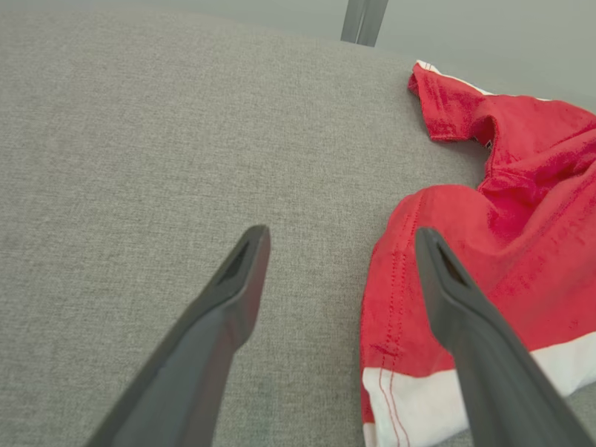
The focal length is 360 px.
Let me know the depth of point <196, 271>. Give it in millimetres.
193 millimetres
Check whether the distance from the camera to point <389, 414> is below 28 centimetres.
yep
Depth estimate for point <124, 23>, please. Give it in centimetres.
36.0 centimetres
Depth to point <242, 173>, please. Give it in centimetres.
23.8 centimetres
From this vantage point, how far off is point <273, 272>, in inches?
7.8 inches
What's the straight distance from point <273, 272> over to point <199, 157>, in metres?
0.097 metres
